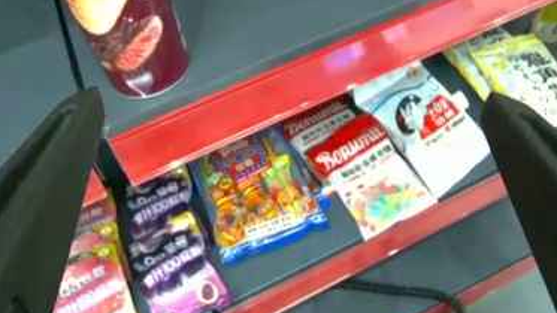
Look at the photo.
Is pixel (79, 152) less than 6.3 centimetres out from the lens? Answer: No
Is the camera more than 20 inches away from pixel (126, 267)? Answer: Yes
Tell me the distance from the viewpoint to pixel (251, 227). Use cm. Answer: Roughly 69.6 centimetres from the viewpoint.
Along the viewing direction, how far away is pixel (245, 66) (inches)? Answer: 14.0 inches from the camera.
